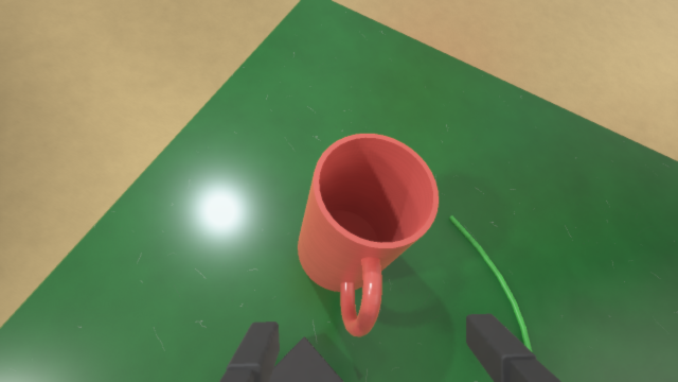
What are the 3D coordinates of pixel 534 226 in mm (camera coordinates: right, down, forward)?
(188, 34, 328)

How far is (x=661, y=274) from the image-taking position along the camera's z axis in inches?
12.95

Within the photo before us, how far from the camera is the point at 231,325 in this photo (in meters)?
0.241

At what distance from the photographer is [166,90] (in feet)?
3.717

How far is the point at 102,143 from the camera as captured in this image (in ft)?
3.299

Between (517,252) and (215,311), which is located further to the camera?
(517,252)

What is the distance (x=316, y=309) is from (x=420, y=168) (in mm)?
133

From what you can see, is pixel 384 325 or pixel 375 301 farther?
pixel 384 325

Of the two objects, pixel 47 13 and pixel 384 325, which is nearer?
pixel 384 325

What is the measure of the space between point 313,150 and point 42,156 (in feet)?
3.370

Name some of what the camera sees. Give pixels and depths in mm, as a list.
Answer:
- mug (370, 208): 274 mm

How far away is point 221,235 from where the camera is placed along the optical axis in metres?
0.269

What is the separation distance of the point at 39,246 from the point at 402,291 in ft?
3.231

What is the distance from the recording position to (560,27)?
1.753 metres

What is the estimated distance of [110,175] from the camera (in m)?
0.966

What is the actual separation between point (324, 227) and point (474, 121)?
27.0 cm

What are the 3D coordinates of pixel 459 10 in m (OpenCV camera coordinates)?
(0.584, -0.877, 1.657)

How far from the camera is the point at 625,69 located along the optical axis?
5.522 feet
